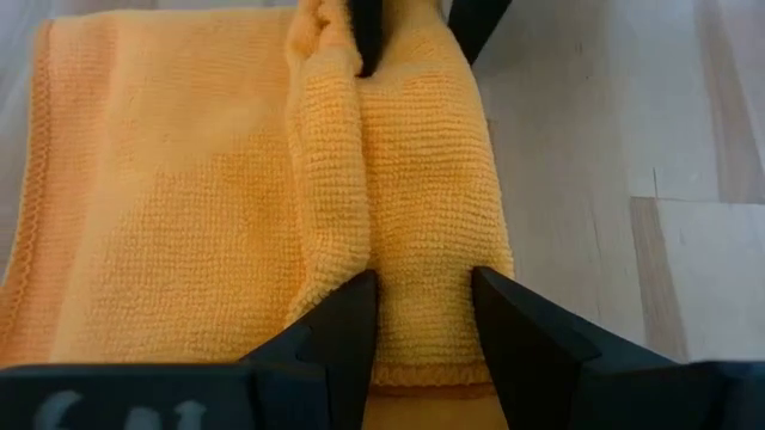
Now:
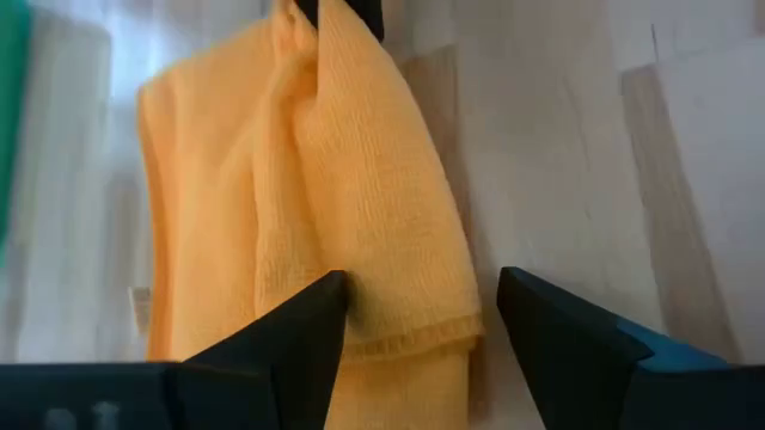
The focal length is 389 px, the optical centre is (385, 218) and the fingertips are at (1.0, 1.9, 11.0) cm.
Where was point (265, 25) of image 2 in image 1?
[279, 16]
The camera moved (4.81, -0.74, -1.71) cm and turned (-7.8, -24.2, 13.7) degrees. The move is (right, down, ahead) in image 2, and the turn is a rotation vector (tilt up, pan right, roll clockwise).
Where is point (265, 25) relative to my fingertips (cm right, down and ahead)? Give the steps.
Same point in image 1: (279, 16)
Lens distortion: small
With the camera's turn undone = (279, 16) rotated by (7.8, 24.2, -13.7) degrees = (391, -31)
Shift in x = 391 - 265 = 126 px
Pixels from centre = 391 - 385 = 6 px
Depth = (focal length * move right - pixels from centre * move ahead) / shift = (389 * 4.81 - 6 * (-1.71)) / 126 = (1871.09 - (-10.26)) / 126 = 1881.35 / 126 = 14.9 cm
Right of the camera = (x - centre x) * depth / focal length = (265 - 385) * 14.9 / 389 = -4.6 cm
Down from the camera = (y - centre y) * depth / focal length = (25 - 218) * 14.9 / 389 = -7.4 cm
From the fingertips = (right, down, depth) - fingertips = (-4.6, -7.4, 14.9) - (1.0, 1.9, 11.0) = (-5.6, -9.3, 3.9) cm
Between the fingers? no
